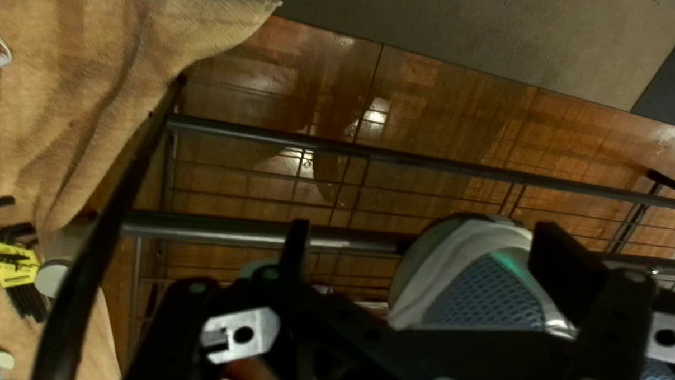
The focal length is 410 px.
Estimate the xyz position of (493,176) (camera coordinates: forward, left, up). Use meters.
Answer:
(0.468, -0.179, 0.015)

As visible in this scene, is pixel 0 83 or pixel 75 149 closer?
pixel 0 83

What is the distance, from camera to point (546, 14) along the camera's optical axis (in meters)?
1.363

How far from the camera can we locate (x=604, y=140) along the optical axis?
675mm

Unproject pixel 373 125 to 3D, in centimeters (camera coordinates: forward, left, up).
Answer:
(57.3, -5.1, 9.0)

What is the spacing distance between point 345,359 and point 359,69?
490mm

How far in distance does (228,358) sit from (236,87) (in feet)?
1.444

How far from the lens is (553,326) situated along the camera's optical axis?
0.183 m

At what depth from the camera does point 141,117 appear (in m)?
0.461

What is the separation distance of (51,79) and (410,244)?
42.9cm

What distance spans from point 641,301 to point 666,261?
314 millimetres

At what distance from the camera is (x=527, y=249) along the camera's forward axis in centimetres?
22.2

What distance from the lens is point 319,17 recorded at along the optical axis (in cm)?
120.3

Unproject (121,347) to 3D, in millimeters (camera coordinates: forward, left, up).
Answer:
(633, 331, -242)

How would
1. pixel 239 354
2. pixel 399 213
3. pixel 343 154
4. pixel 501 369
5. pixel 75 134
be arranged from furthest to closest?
pixel 399 213, pixel 75 134, pixel 343 154, pixel 239 354, pixel 501 369

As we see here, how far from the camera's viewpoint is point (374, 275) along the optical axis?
688mm

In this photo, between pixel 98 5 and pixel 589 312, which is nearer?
pixel 589 312

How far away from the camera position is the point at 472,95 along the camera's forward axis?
58.4 cm

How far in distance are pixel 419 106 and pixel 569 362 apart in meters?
0.526

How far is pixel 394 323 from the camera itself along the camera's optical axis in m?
0.253

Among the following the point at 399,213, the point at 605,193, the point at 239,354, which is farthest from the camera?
the point at 399,213

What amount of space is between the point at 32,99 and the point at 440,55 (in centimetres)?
117.4

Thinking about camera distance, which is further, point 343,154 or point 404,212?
point 404,212
